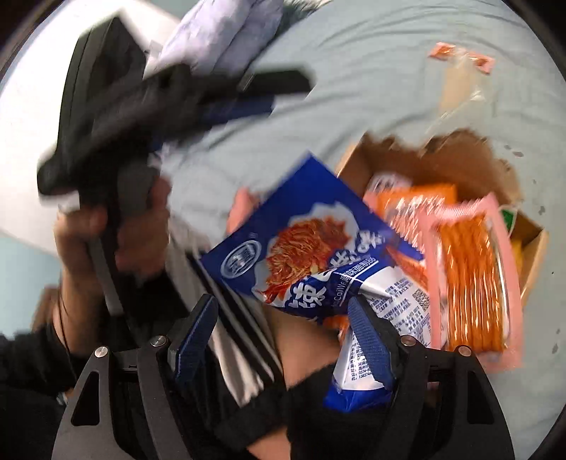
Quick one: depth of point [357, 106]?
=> 20.4 centimetres
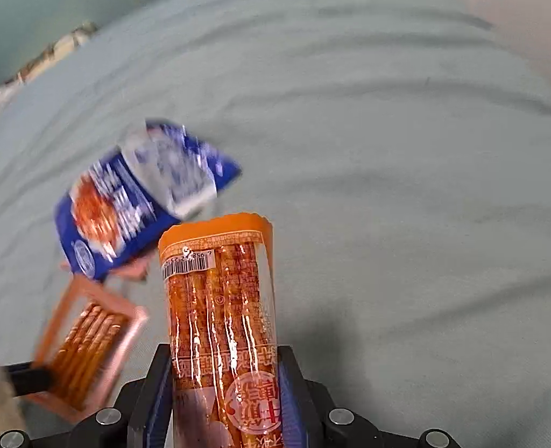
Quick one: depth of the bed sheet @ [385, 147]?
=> 25.4 centimetres
